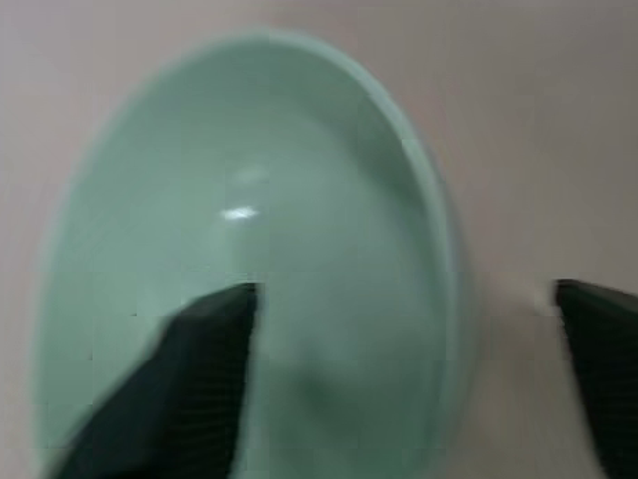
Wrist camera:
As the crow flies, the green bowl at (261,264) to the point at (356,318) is four centimetres.
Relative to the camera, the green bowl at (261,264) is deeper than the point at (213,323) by eight centimetres.
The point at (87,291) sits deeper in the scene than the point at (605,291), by eight centimetres.
